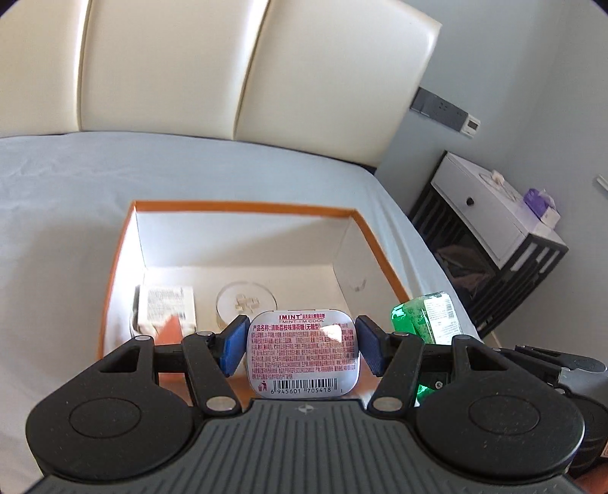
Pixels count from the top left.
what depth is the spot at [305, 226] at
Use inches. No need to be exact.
roughly 14 in
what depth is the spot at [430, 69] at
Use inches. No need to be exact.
roughly 26 in
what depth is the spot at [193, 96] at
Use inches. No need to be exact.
roughly 22 in
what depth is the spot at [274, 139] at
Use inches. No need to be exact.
roughly 27 in
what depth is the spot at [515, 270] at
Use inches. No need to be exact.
roughly 26 in
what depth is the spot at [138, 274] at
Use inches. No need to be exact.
roughly 12 in
